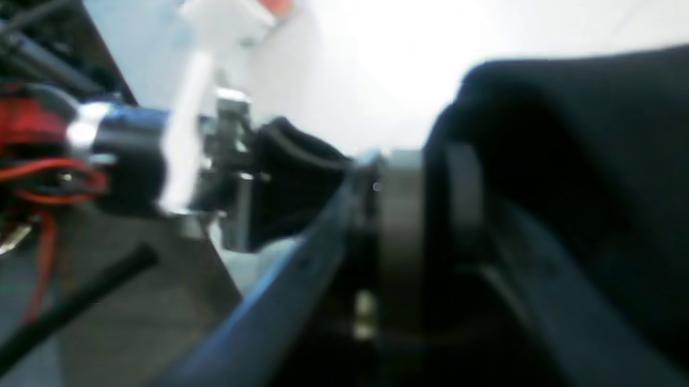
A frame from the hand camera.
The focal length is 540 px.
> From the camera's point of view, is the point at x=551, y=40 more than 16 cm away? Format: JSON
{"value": true}
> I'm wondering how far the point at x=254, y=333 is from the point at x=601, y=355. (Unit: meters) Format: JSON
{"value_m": 0.043}
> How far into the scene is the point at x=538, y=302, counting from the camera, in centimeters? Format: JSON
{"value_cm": 7.0}
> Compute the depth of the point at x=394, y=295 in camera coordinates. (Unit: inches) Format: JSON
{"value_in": 3.7}
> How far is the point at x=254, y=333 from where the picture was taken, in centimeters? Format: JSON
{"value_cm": 7.1}
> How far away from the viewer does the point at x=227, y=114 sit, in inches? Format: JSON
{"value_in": 10.5}
